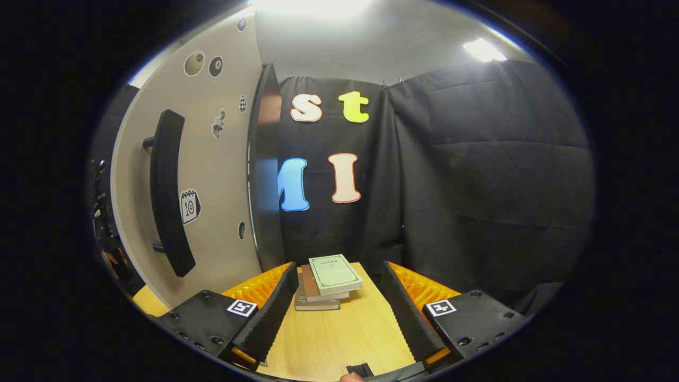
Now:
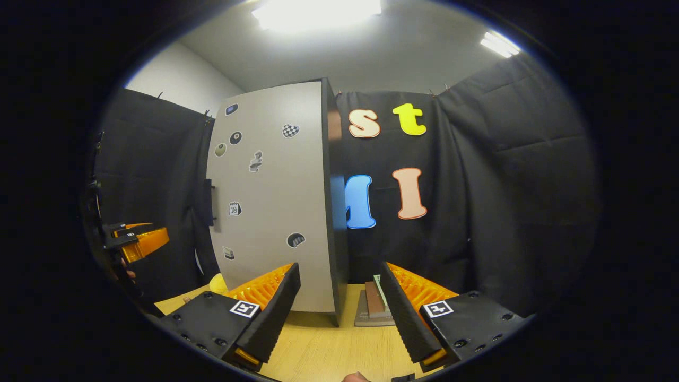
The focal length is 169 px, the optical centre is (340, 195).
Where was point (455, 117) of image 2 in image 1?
[401, 109]
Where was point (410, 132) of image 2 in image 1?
[352, 119]
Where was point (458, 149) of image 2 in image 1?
[398, 139]
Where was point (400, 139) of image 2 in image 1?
[341, 125]
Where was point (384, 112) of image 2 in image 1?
[330, 98]
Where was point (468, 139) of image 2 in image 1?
[409, 130]
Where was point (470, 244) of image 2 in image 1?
[404, 230]
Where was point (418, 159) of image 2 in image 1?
[356, 146]
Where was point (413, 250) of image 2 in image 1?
[347, 234]
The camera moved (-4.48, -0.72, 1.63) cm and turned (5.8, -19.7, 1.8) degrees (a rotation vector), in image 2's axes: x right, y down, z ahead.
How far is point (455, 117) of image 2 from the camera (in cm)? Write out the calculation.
Same point in image 1: (401, 109)
Lens distortion: too large to triangulate
Estimated depth ≈ 71.4 cm
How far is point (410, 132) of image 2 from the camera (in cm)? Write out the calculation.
Same point in image 1: (352, 119)
Lens distortion: too large to triangulate
Estimated depth ≈ 87.6 cm
